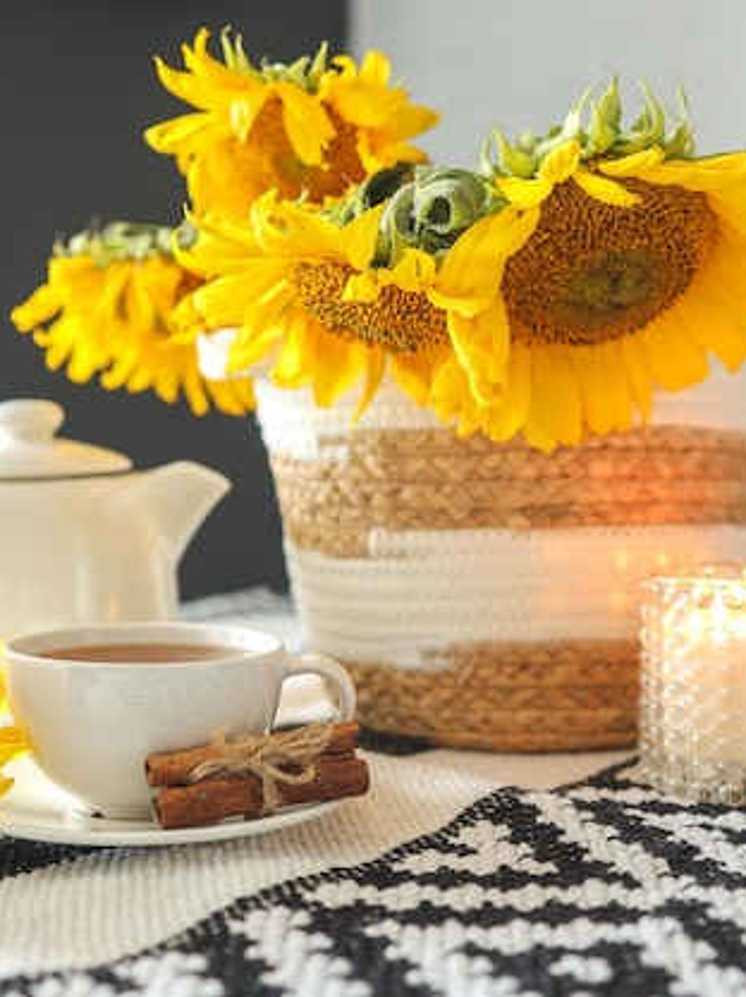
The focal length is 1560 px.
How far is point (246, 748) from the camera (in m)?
0.637
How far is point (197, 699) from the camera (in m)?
0.650
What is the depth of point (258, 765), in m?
0.653
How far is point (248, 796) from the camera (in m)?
0.641
